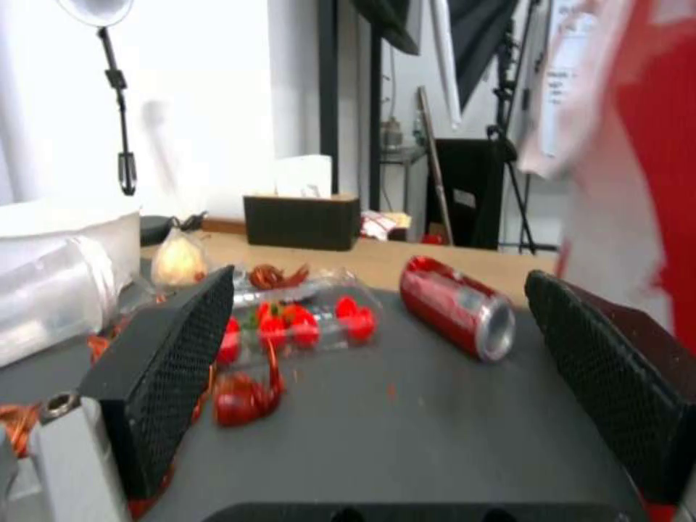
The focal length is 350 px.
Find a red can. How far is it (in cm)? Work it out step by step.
Pixel: (457, 304)
Opposite edges: (401, 274), (513, 341)
Size in the image = sqrt((513 - 401)^2 + (341 - 274)^2) = 131 px
Physical size ≈ 14.7 cm
Distance = focal length * physical size / size in the image = 350 * 14.7 / 131 = 39.3 cm
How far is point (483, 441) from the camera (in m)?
0.278
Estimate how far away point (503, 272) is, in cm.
60.3
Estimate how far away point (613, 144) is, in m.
0.238
